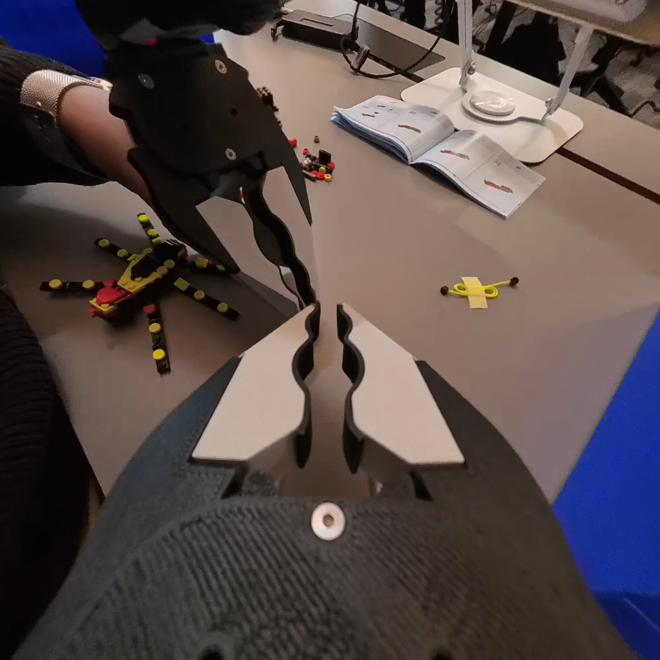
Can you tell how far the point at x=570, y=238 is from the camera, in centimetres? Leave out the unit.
29.0
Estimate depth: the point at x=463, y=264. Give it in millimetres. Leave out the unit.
268
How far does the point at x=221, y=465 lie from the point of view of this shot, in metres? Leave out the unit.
0.063
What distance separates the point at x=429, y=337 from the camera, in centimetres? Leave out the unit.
23.0
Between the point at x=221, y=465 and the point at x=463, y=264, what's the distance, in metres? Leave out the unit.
0.273
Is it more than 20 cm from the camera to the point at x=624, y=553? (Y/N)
N.
